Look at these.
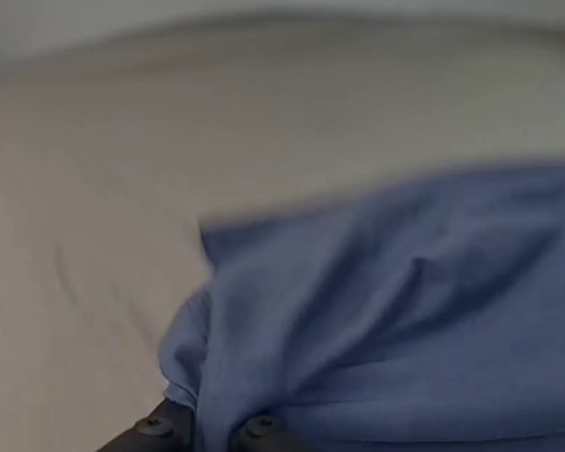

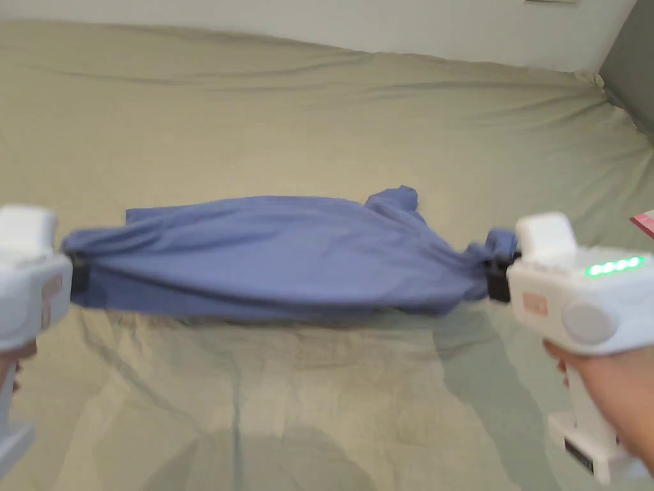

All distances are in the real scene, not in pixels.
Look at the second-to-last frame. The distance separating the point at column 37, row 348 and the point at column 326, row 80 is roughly 23.8 in.
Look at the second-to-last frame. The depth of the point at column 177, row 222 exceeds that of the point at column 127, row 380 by 5.4 in.
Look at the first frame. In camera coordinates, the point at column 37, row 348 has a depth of 11.5 in.
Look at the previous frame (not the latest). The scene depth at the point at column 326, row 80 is 27.1 in.
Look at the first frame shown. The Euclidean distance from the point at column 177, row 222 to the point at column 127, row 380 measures 7.2 in.
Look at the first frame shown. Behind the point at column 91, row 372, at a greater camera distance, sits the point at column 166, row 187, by 7.2 in.
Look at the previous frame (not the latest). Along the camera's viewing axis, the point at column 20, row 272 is 14.1 in out.
